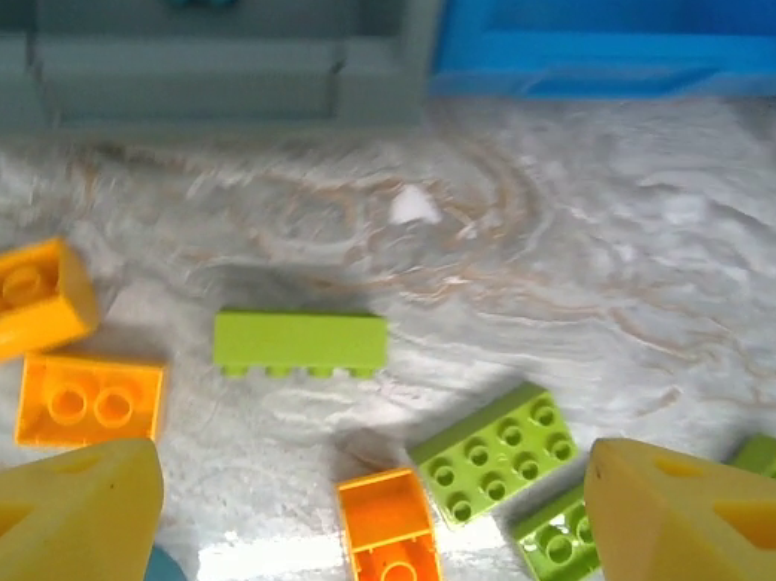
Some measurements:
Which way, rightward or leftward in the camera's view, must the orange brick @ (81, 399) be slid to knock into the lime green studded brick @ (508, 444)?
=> rightward
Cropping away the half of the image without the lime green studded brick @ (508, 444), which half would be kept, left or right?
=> right
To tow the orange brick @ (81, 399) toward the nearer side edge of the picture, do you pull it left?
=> yes
